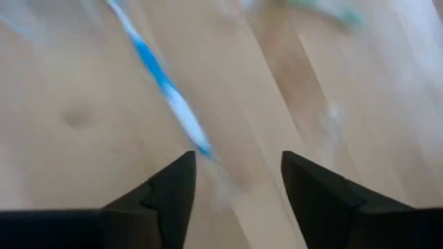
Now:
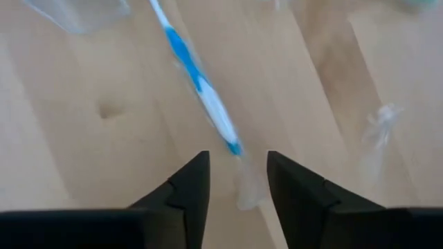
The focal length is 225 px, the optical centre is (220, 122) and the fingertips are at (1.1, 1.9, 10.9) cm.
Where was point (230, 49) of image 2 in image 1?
[197, 60]
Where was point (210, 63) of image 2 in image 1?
[178, 72]
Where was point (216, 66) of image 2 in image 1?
[184, 75]
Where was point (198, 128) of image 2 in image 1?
[169, 135]
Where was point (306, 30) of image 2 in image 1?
[264, 43]
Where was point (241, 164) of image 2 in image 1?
[213, 166]
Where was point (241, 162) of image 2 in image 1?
[213, 165]
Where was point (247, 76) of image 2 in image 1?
[213, 84]
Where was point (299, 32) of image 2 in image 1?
[257, 45]
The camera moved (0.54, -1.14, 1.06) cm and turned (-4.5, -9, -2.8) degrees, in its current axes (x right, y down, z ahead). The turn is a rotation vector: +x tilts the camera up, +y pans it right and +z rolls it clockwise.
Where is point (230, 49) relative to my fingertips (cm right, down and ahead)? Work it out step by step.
Same point in image 1: (197, 60)
Lens distortion: small
With the camera's turn undone = (197, 60) rotated by (4.5, 9, 2.8) degrees = (236, 40)
Shift in y = 40 - 49 = -9 px, too small to triangulate
Depth: about 19.3 cm
Right of the camera = (x - centre x) * depth / focal length = (230 - 220) * 19.3 / 225 = 0.9 cm
Down from the camera = (y - centre y) * depth / focal length = (49 - 122) * 19.3 / 225 = -6.3 cm
From the fingertips = (right, down, depth) - fingertips = (0.9, -6.3, 19.3) - (1.1, 1.9, 10.9) = (-0.2, -8.2, 8.4) cm
Would closing now pinch that exact spot? no
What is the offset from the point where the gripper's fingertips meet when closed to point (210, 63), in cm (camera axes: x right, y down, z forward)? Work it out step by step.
Same point in image 1: (178, 72)
Lens distortion: small
With the camera's turn undone = (178, 72) rotated by (4.5, 9, 2.8) degrees = (216, 53)
Shift in y = 53 - 63 = -10 px
Pixels from centre = 53 - 122 = -69 px
Depth = (focal length * move down - pixels from centre * move ahead) / shift = (225 * (-1.14) - (-69) * 1.06) / (-10) = (-256.5 - (-73.14)) / (-10) = -183.36 / (-10) = 18.3 cm
Right of the camera = (x - centre x) * depth / focal length = (210 - 220) * 18.3 / 225 = -0.8 cm
Down from the camera = (y - centre y) * depth / focal length = (63 - 122) * 18.3 / 225 = -4.8 cm
From the fingertips = (right, down, depth) - fingertips = (-0.8, -4.8, 18.3) - (1.1, 1.9, 10.9) = (-1.9, -6.7, 7.4) cm
Would closing now pinch that exact spot? no
